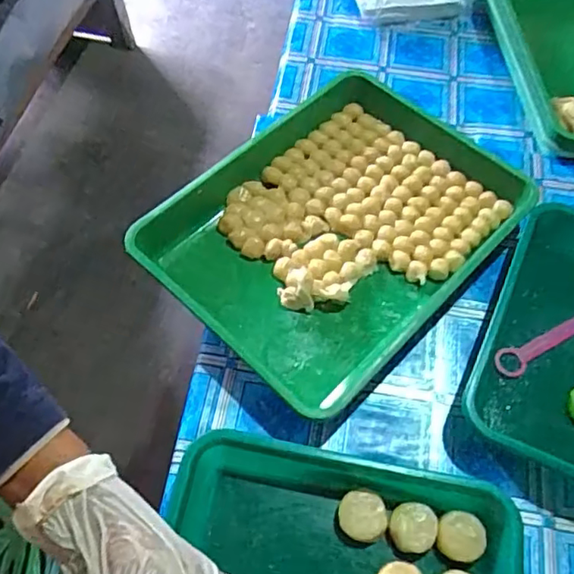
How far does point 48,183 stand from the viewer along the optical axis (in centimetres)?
157.8

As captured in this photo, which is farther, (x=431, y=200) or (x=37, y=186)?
(x=37, y=186)

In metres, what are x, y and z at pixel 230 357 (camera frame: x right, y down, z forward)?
(-0.055, 0.068, 0.567)

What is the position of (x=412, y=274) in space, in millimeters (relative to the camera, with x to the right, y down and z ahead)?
(129, -13, 606)

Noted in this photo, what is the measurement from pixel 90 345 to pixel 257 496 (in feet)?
3.291

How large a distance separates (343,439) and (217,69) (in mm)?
1511

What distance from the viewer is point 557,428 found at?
0.536 m

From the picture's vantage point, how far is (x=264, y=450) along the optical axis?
0.487 metres

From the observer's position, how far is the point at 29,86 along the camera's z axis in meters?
1.386

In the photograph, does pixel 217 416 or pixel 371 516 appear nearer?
pixel 371 516

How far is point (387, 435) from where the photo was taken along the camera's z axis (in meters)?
0.540

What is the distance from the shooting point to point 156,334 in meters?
1.386

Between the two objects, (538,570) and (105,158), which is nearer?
(538,570)

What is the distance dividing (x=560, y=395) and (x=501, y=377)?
55mm

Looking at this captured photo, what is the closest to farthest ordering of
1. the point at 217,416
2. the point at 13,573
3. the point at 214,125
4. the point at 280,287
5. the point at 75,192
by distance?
the point at 13,573 < the point at 217,416 < the point at 280,287 < the point at 75,192 < the point at 214,125

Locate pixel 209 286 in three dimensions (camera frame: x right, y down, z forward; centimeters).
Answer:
(-7.9, -0.1, 59.9)

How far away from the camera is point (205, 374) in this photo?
1.834 feet

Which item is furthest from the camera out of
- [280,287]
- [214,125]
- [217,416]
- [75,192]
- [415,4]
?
[214,125]

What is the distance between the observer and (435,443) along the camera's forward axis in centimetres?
53.5

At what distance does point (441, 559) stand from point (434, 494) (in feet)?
0.180

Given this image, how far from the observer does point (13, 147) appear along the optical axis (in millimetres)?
1616

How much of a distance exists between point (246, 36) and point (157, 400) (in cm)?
113.1

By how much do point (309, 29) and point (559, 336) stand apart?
0.567 metres
